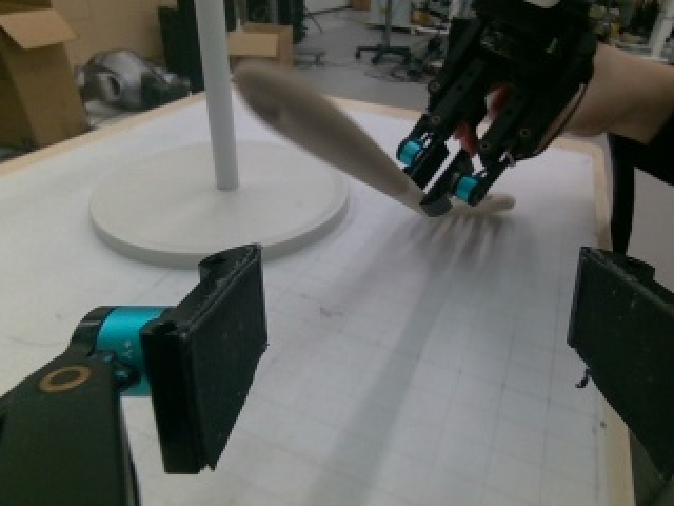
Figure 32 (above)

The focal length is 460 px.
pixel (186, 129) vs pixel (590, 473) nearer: pixel (590, 473)
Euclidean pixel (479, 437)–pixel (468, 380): 3 cm
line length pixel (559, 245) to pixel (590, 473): 20 cm
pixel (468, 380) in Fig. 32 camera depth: 24 cm
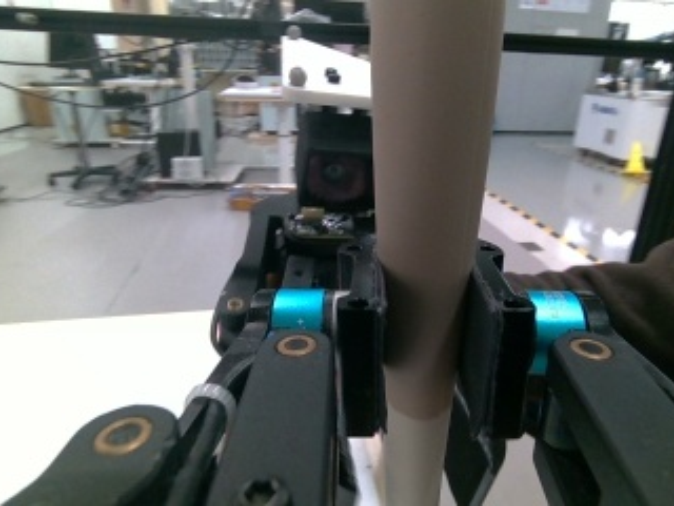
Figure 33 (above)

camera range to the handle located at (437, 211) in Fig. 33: 8 cm
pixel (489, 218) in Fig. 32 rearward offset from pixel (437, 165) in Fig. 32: 10 cm
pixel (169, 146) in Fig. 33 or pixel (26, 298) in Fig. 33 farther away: pixel (169, 146) in Fig. 33
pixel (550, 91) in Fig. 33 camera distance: 444 cm
